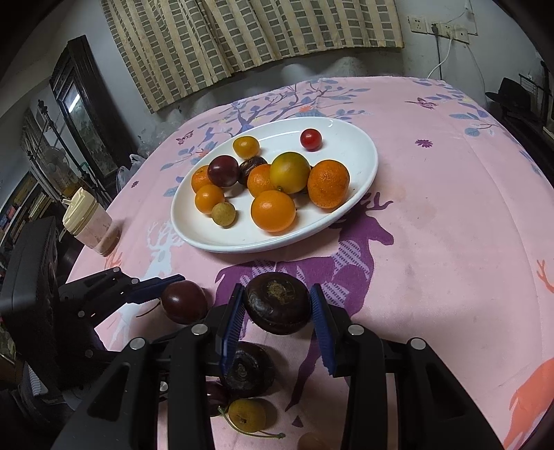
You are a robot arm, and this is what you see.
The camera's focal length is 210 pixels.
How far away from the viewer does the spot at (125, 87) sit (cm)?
About 91.0 centimetres.
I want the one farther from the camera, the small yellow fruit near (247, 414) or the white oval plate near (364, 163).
The white oval plate.
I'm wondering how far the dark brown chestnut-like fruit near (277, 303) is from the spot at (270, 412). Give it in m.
About 0.090 metres.
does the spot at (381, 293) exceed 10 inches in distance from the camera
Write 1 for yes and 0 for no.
0
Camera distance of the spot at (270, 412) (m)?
About 0.111 metres.
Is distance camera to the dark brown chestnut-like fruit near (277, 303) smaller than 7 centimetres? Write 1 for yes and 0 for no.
0
